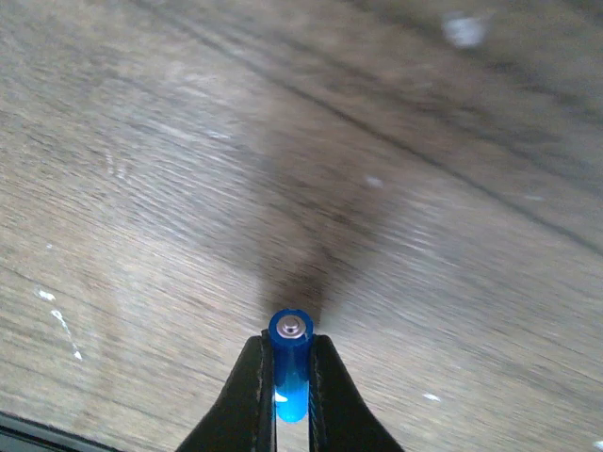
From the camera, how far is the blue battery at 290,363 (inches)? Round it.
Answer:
3 inches.
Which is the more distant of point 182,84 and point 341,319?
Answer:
Point 341,319.
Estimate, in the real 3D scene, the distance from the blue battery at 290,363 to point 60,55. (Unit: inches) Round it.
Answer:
3 inches.
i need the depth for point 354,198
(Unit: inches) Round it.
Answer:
3 inches.
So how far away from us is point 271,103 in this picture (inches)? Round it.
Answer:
3 inches.
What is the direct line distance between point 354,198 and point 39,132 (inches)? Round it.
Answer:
3 inches.
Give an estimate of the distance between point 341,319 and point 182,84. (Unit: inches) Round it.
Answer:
3 inches.
